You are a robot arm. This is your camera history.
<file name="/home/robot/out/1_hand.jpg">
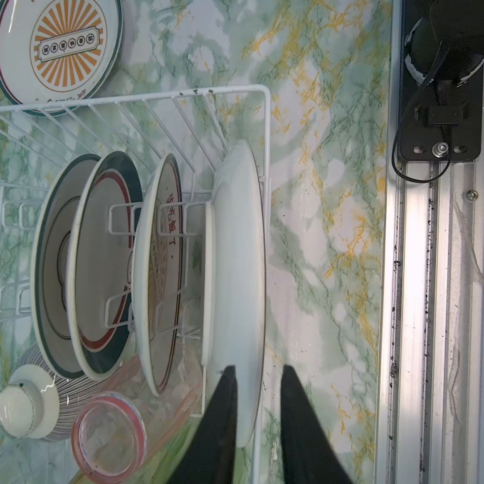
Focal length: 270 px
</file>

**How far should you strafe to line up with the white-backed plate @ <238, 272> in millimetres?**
left: 8

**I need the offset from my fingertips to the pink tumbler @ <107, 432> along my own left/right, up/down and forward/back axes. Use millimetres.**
left: 114 / down: 142 / forward: 61

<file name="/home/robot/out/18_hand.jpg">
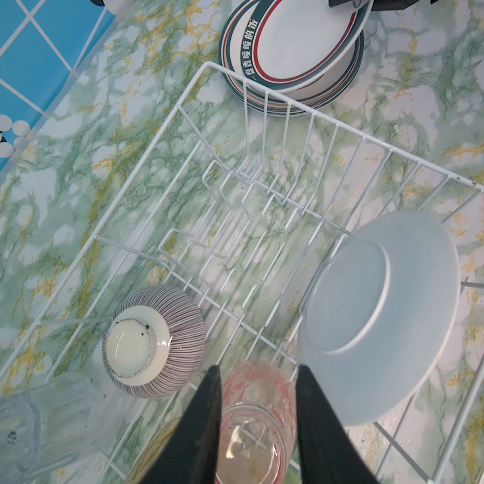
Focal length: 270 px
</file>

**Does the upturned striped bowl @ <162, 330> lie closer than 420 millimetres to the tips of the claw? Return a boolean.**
True

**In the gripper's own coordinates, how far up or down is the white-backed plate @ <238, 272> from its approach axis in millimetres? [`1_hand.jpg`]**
up: 7

